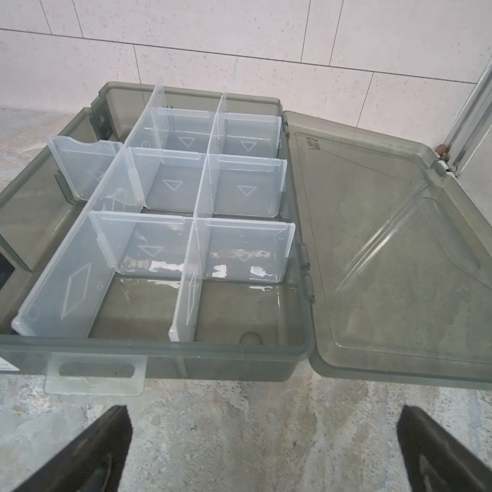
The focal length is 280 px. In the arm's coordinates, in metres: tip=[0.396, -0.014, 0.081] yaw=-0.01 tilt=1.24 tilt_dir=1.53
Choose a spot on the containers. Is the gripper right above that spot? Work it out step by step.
Containers: pixel (171, 187)
Going straight down, the gripper lands at: (249, 465)
Offset right in the image ~ -0.074 m
Offset up in the image ~ 0.182 m
Image right, in the arm's axes = (cos(yaw), sin(yaw)) = (cos(-0.01), sin(-0.01)) = (1.000, -0.010)
Image up, in the arm's axes = (-sin(yaw), cos(yaw)) = (0.010, 1.000)
Move = offset right * image right + offset up * image up = -0.074 * (1.000, -0.010) + 0.182 * (0.010, 1.000) = (-0.072, 0.183) m
New position = tip + move = (0.396, -0.014) + (-0.072, 0.183) = (0.324, 0.169) m
Distance to move = sqrt((-0.072)**2 + 0.183**2) = 0.197 m
Lined up (within 0.02 m)? 0.197 >= 0.02, so no
